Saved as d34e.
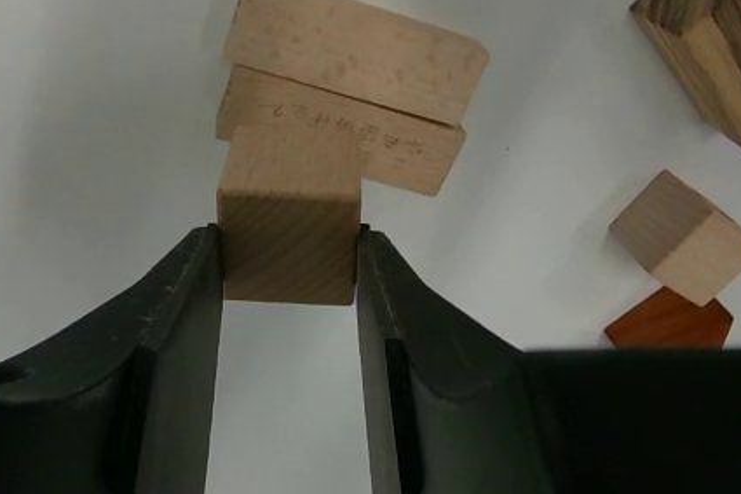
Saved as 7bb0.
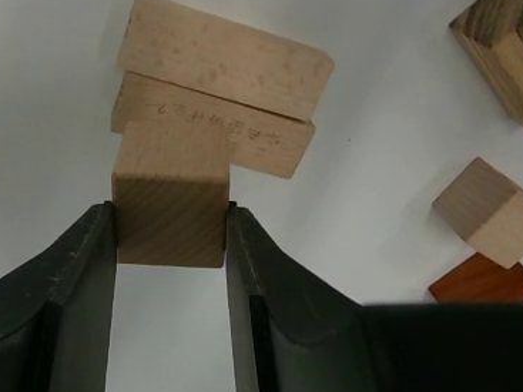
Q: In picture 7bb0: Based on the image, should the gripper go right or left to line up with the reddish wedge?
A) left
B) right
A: B
